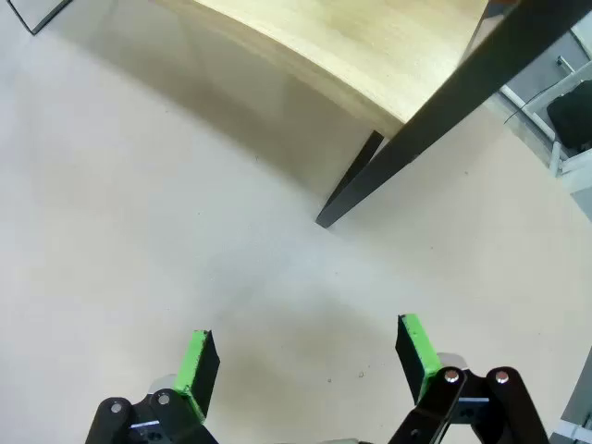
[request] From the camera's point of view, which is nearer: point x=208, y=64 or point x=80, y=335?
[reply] point x=80, y=335
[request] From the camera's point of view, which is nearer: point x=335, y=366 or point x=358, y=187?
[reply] point x=358, y=187
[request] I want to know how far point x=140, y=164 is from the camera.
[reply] about 0.245 meters
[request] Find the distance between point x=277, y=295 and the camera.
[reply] about 0.243 meters
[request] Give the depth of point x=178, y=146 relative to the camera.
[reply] about 0.252 meters
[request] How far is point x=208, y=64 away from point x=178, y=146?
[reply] about 0.085 meters
